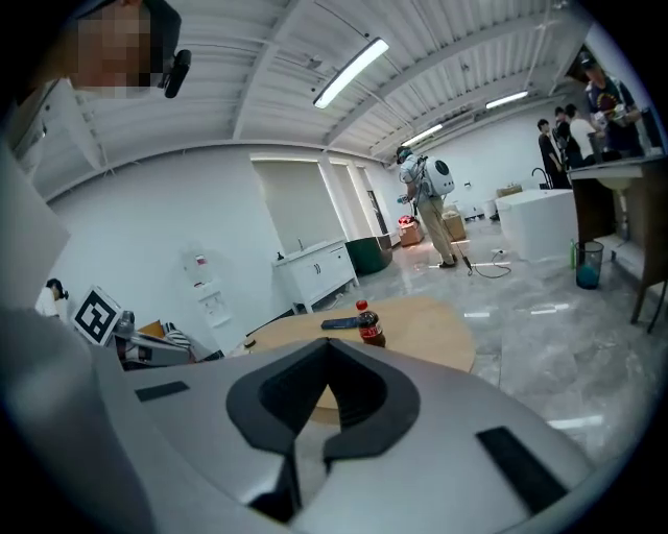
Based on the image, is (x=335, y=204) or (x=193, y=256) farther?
(x=335, y=204)

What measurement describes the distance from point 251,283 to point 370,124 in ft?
12.863

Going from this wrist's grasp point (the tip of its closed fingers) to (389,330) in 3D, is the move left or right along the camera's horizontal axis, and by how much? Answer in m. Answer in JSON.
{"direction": "right", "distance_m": 0.199}

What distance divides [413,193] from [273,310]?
2323 millimetres

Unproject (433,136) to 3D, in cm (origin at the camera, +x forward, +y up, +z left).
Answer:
(333.8, 365.6, -296.2)

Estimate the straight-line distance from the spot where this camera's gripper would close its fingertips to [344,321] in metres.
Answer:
0.540

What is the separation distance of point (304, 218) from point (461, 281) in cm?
249.1

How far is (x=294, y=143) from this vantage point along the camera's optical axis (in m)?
2.440

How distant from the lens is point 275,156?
2442 mm

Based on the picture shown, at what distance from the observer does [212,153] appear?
1679mm

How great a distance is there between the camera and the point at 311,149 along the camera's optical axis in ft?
9.572

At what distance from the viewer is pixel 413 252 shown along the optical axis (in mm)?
2993

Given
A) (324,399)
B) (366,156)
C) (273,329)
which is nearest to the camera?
(324,399)

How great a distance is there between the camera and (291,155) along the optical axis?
2.606 m

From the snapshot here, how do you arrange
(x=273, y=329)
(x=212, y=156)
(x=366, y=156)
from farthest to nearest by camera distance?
(x=366, y=156), (x=212, y=156), (x=273, y=329)

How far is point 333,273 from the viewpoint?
2155mm

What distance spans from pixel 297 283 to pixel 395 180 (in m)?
5.161

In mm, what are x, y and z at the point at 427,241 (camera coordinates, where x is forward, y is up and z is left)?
(3467, 516, -2340)

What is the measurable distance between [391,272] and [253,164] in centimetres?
289.2

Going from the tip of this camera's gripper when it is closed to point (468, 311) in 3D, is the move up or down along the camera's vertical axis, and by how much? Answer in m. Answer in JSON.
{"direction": "down", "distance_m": 0.301}

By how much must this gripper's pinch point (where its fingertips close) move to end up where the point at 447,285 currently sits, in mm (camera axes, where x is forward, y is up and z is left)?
(1263, -174, -1175)

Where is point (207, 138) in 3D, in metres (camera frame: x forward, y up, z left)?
(1.510, 1.743, 1.728)

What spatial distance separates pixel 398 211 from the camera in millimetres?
4760

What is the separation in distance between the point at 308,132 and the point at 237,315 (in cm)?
335.6

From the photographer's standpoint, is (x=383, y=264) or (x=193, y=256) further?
(x=383, y=264)

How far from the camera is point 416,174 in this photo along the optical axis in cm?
150.5

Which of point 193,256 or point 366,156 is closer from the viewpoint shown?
point 193,256
